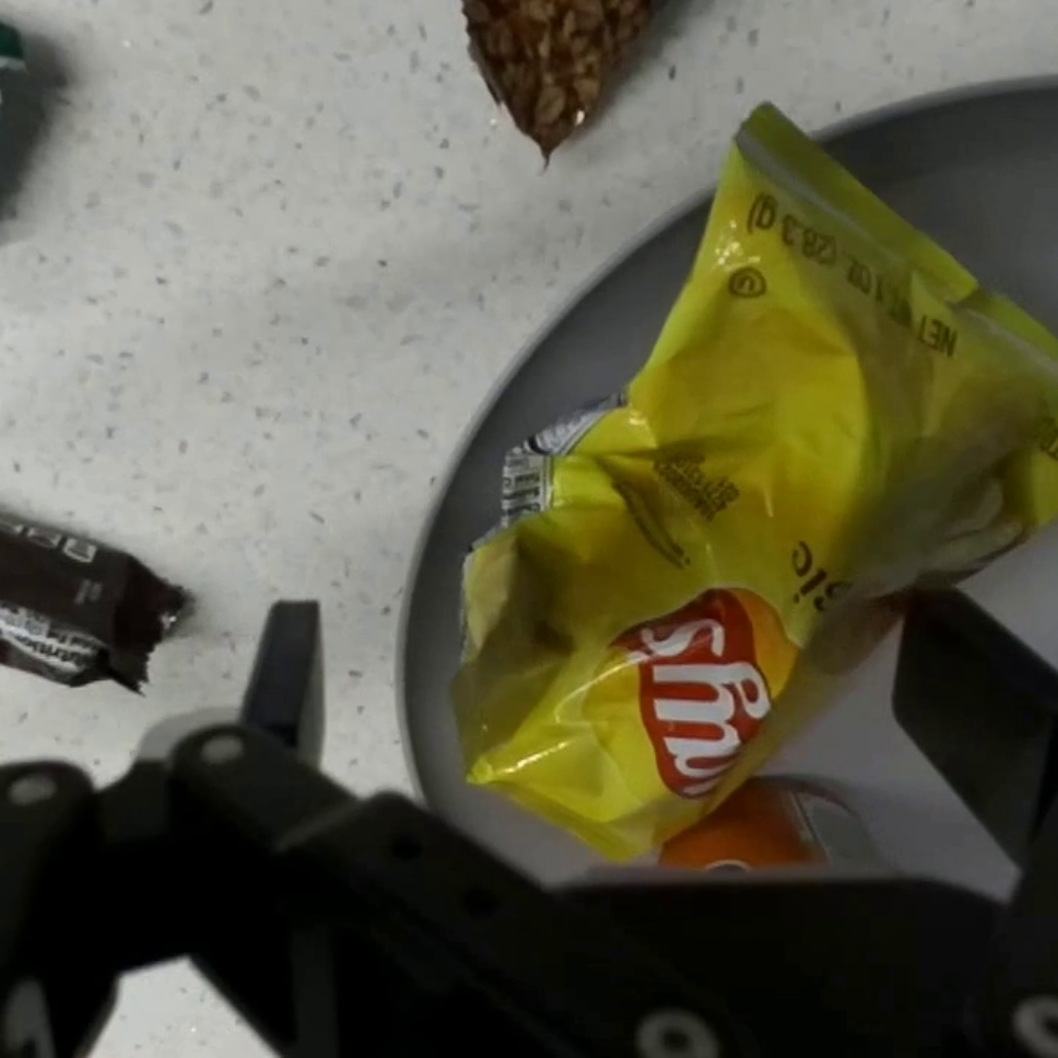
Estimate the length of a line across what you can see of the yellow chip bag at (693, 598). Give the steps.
Actual span ≈ 12.8 cm
Opposite edges: (526, 805), (961, 269)
Span in the image = √((961 - 526)² + (805 - 269)²) = 690 px
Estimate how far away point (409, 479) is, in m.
0.250
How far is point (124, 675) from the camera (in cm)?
23.8
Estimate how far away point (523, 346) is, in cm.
23.7
